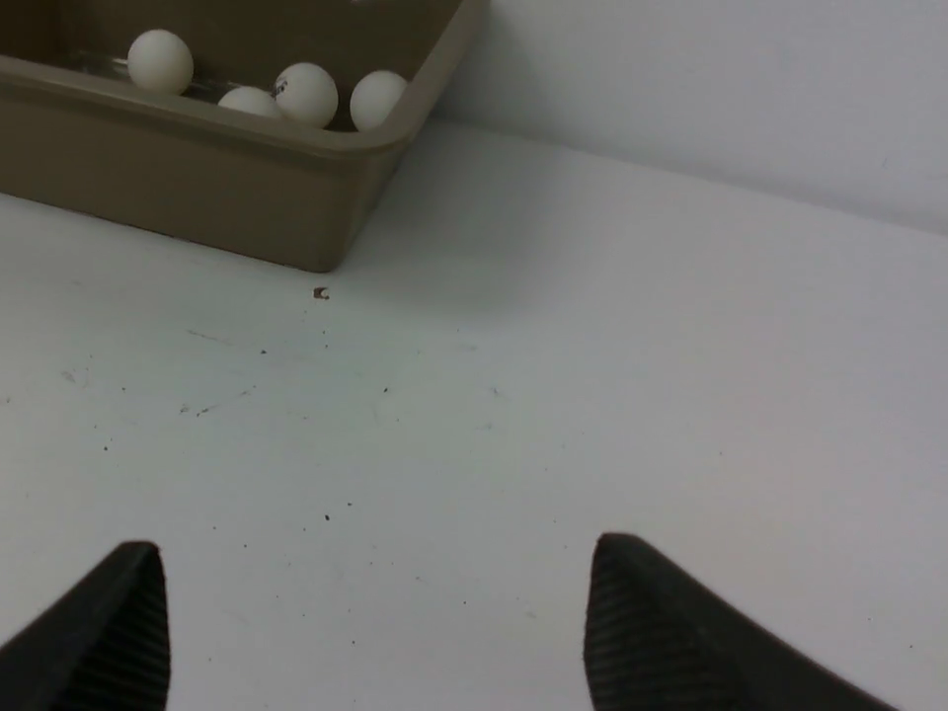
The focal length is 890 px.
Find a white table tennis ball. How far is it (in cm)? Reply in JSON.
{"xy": [158, 60], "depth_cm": 54.6}
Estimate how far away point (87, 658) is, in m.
0.087
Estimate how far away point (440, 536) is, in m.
0.346
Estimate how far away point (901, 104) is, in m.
0.509
